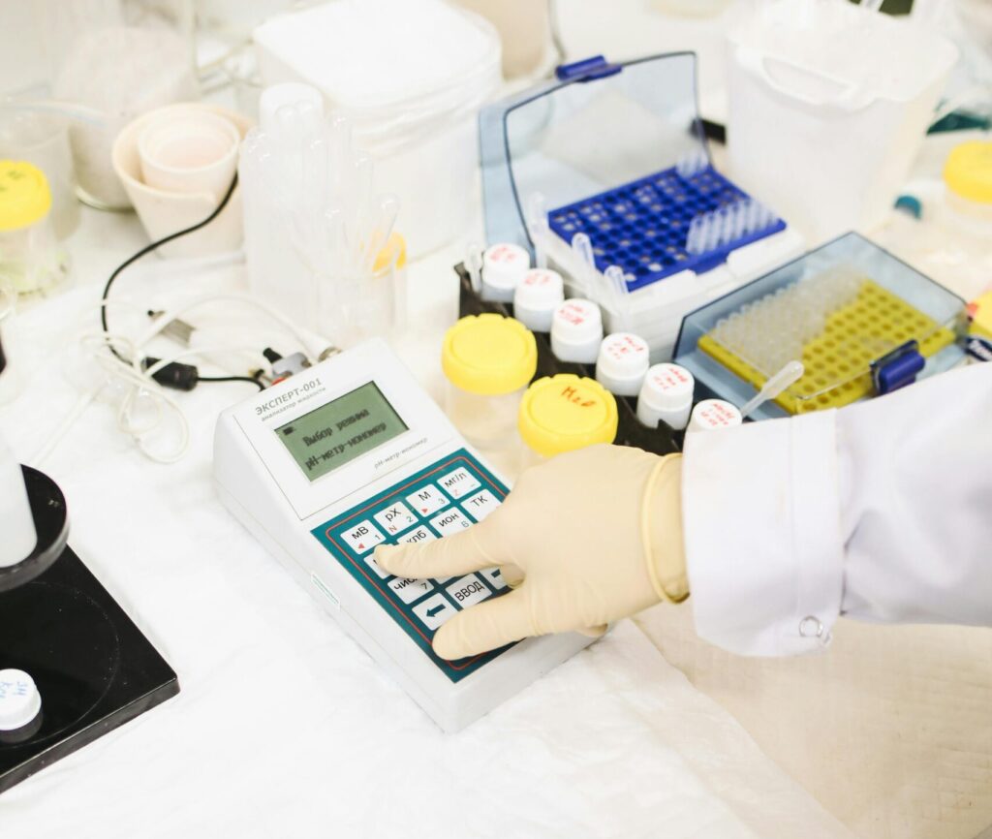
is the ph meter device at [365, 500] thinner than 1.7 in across no
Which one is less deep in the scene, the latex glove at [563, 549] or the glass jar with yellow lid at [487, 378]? the latex glove
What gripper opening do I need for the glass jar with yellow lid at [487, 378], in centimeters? 4.5 cm
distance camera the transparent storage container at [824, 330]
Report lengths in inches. 37.5 in
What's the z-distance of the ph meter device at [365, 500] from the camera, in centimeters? 82.4 cm
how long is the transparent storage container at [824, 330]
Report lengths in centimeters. 16.4 cm
